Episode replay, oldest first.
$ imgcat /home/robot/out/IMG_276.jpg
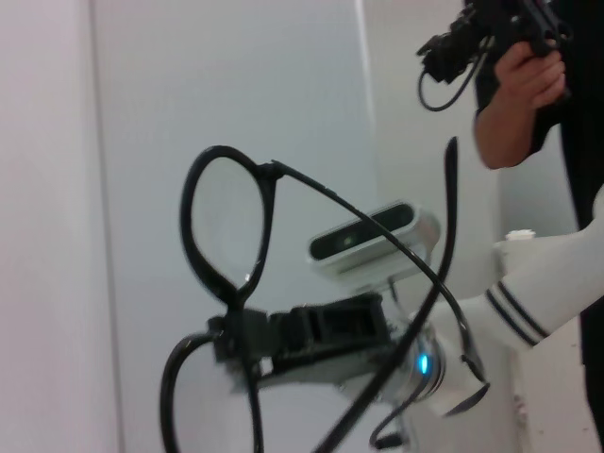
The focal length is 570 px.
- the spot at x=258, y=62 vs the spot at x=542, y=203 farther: The spot at x=542, y=203.
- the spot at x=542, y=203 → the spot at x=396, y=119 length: 110 cm.
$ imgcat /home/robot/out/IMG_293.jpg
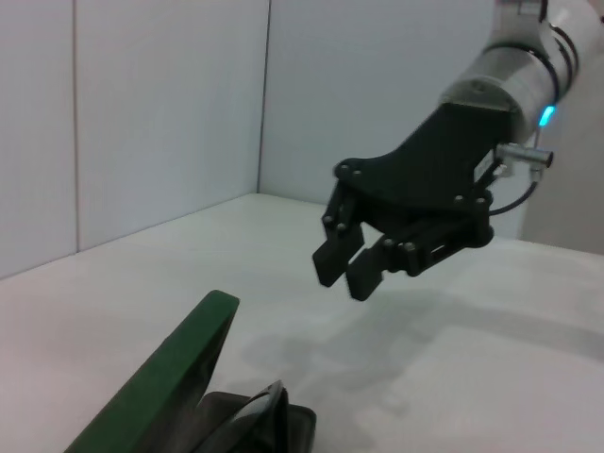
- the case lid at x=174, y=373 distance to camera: 23 cm.
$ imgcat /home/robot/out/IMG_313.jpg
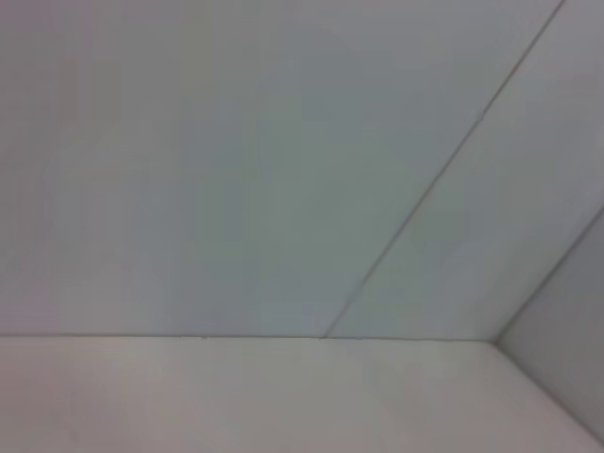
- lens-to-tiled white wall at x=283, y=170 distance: 38 cm.
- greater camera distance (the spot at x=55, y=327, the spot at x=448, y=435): The spot at x=448, y=435.
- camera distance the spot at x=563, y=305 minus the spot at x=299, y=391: 33 cm.
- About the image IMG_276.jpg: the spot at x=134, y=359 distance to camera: 83 cm.
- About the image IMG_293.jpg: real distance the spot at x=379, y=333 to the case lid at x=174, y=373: 26 cm.
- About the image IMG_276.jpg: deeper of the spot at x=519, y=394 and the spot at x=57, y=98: The spot at x=519, y=394.
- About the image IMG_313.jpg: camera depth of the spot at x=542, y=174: 60 cm.
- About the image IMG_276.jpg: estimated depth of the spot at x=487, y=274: 192 cm.
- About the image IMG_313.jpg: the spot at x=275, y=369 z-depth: 47 cm.
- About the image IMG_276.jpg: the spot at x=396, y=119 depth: 177 cm.
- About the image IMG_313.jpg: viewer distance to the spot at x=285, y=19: 31 cm.
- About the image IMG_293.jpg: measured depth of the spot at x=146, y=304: 47 cm.
